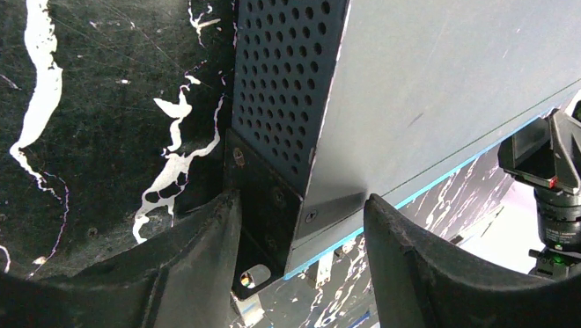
Q1. At what distance from the camera does the point at (103, 218) appear?
A1. Judging by eye, the point at (103, 218) is 13.0 cm from the camera.

Q2. I need the actual distance from the point at (189, 124) to the point at (499, 134), not the on-screen one.
A2. The point at (499, 134) lies at a distance from the point at (189, 124) of about 19.5 cm.

Q3. At what distance from the camera does the point at (404, 132) appear?
A3. The distance between the lens and the point at (404, 132) is 13.8 cm.

